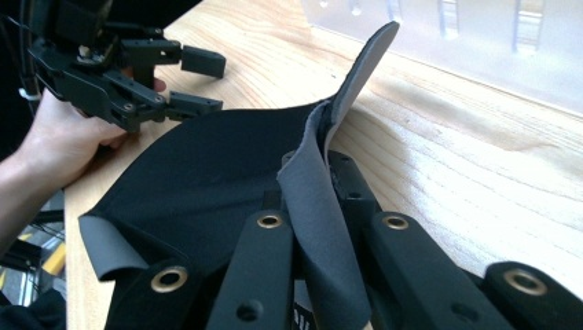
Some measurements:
Prompt: Please give distance of pixel (x=301, y=52) from pixel (x=140, y=193). Use inches. Roughly is fine.
Response: 7 inches

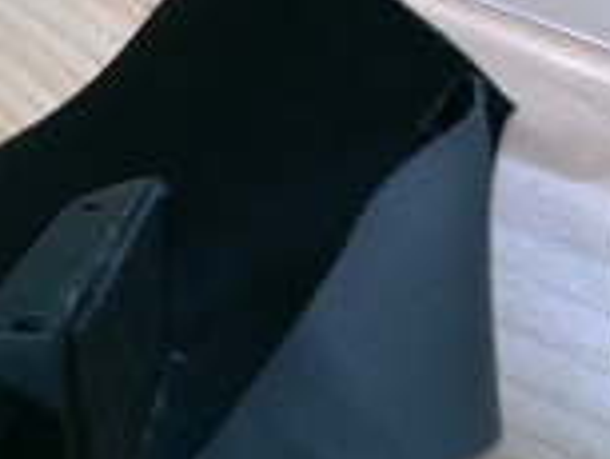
Prompt: Please give distance of pixel (x=9, y=245) from pixel (x=93, y=249). Use inches. Roughly is fine.
Response: 5 inches

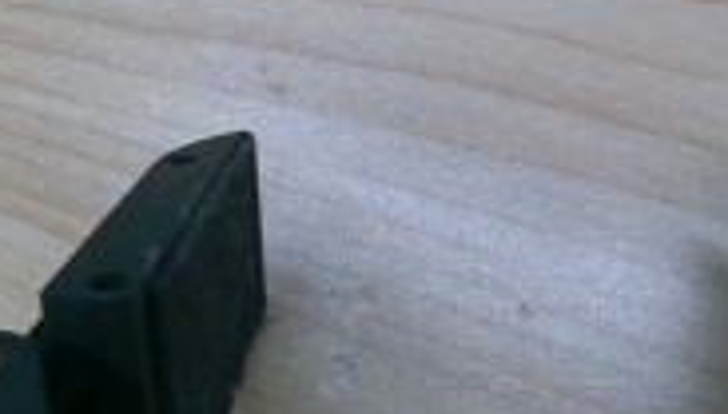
Prompt: Please give distance of pixel (x=626, y=5) from pixel (x=722, y=161). Use inches. Roughly is fine.
Response: 1 inch

